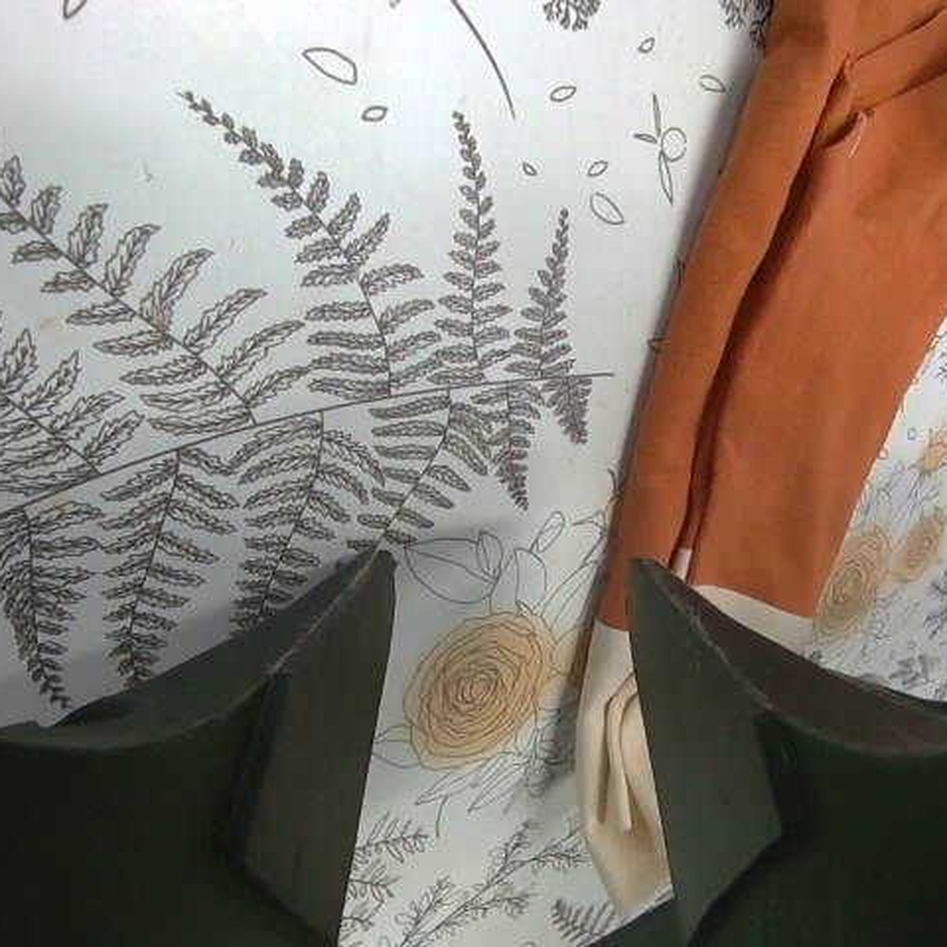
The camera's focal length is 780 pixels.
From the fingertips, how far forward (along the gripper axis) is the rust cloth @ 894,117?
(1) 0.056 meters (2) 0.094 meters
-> 2
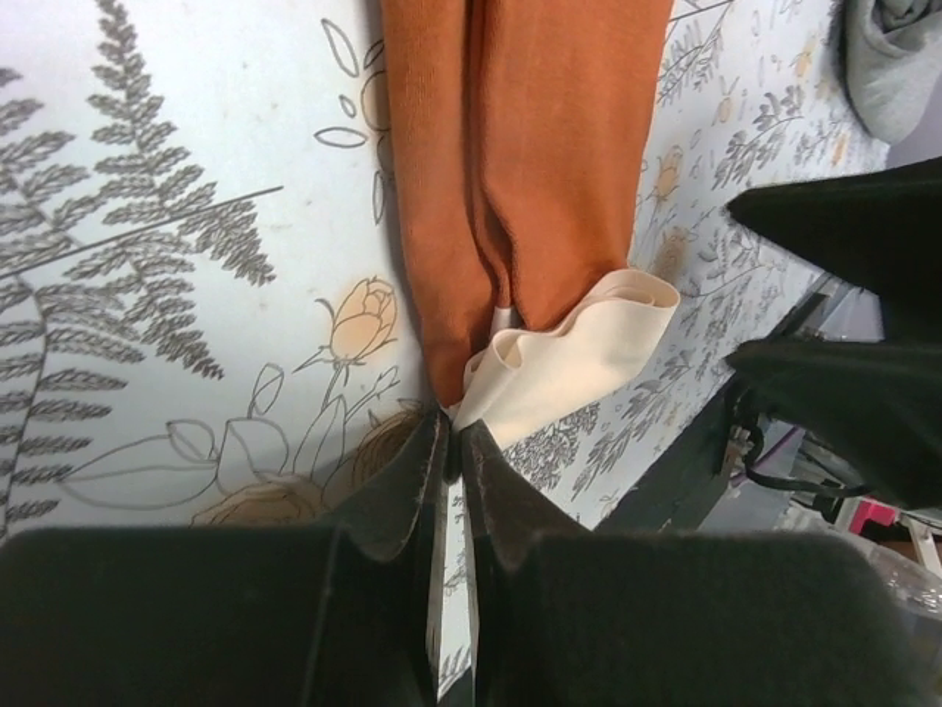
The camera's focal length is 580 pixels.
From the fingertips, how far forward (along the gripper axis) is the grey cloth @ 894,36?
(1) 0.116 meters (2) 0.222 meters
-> 2
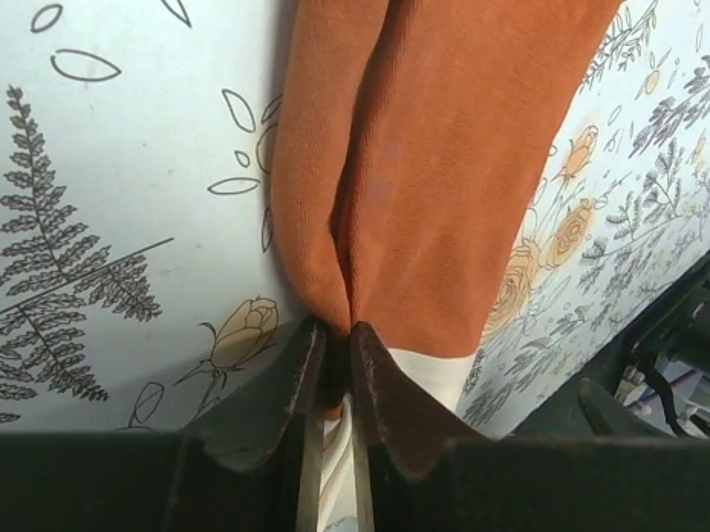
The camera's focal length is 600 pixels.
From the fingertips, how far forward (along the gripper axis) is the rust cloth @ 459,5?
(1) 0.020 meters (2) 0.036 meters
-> 2
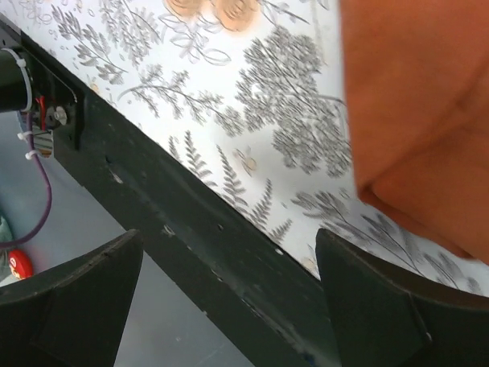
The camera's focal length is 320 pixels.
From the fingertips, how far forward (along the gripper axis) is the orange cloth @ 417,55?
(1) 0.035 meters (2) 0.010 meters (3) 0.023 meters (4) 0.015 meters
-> 1
